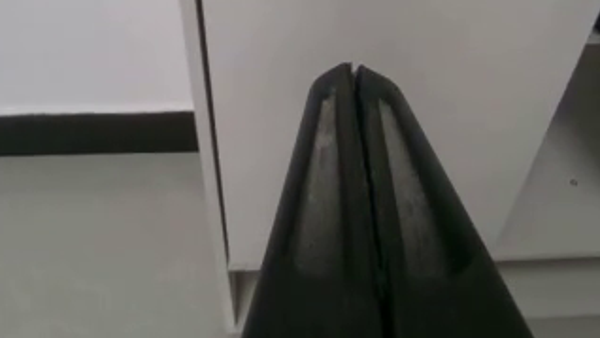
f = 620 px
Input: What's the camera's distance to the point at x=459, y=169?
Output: About 387mm.
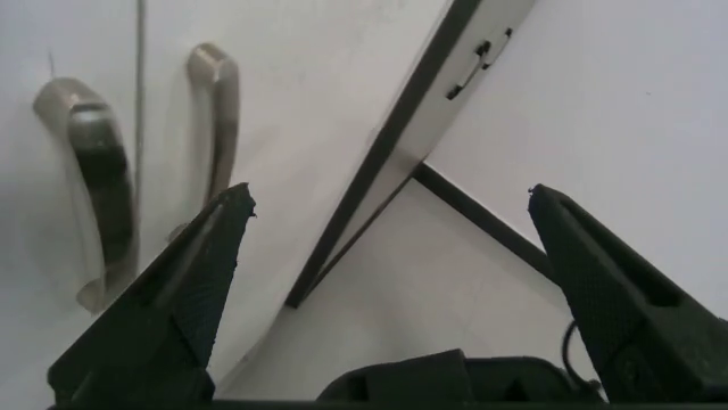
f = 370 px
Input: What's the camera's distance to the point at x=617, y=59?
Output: About 783mm.
